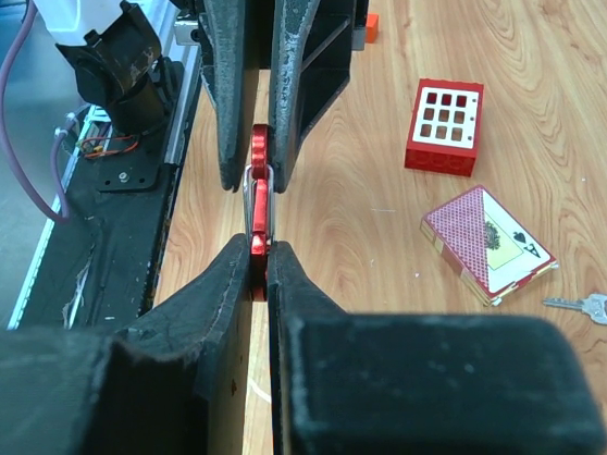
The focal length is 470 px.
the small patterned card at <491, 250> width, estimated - 9.0 cm
